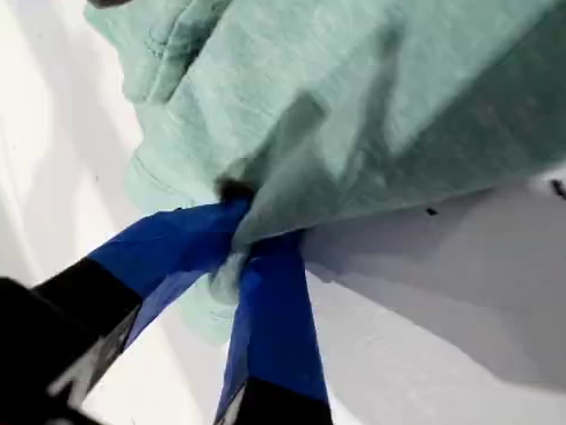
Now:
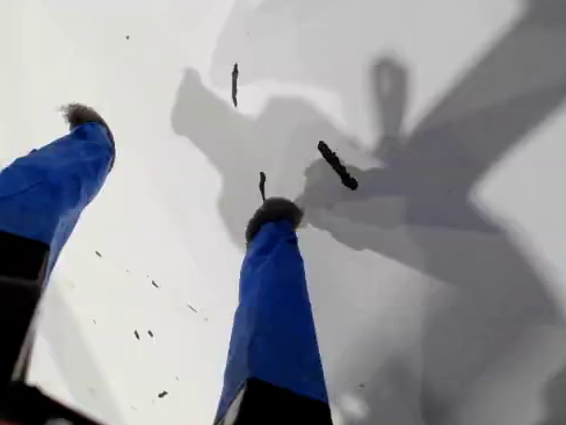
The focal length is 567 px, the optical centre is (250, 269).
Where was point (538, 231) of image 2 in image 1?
out of view
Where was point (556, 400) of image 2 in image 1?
out of view
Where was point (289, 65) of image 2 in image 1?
out of view
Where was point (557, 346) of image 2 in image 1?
out of view
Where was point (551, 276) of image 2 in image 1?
out of view
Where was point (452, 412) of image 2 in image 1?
out of view
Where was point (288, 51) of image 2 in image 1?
out of view
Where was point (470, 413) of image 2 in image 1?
out of view
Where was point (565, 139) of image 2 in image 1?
out of view
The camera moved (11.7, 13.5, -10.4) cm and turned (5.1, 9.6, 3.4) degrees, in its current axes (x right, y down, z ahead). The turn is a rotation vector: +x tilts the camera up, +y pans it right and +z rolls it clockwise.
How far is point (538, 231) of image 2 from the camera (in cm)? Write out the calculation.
Same point in image 1: out of view, so can't triangulate
Estimated depth ≈ 12.5 cm
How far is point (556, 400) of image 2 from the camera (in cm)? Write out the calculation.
Same point in image 1: out of view, so can't triangulate
Estimated depth ≈ 13.8 cm
